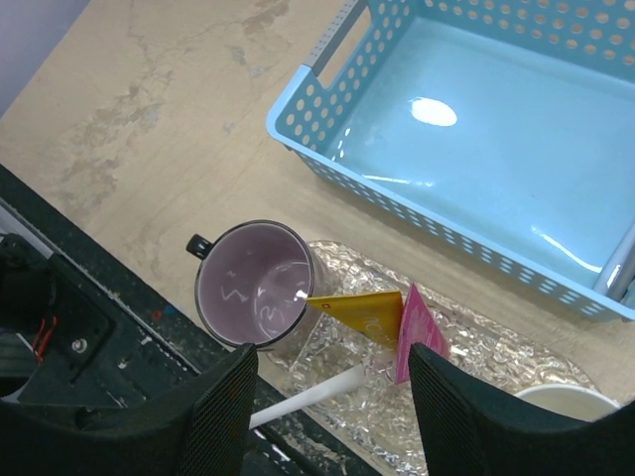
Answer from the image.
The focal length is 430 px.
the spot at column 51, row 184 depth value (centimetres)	52.8
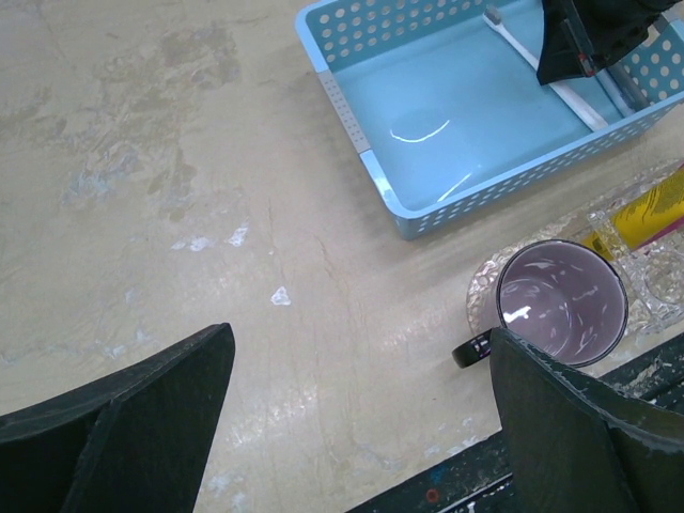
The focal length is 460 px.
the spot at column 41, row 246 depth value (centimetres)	44.1
